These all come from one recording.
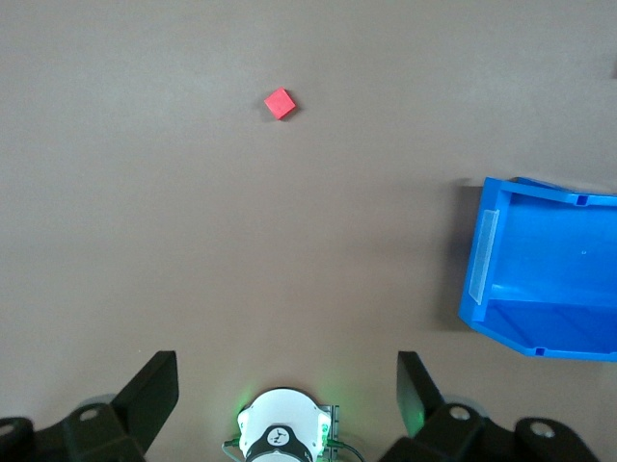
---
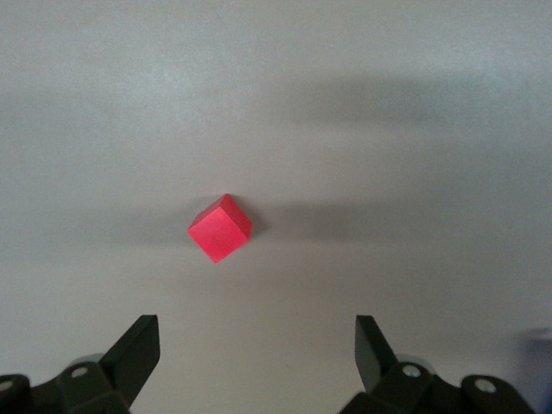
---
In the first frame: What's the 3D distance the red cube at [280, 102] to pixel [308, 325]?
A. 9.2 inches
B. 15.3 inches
B.

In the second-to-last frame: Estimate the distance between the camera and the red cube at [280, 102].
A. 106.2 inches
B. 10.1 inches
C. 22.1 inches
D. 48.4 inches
C.

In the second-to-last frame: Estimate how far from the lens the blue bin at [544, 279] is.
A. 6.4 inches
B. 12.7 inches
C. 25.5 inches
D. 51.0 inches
C.

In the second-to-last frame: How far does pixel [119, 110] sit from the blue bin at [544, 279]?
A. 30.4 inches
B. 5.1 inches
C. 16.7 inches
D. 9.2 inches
A.

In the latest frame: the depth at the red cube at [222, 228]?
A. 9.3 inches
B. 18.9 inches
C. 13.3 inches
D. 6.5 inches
A.

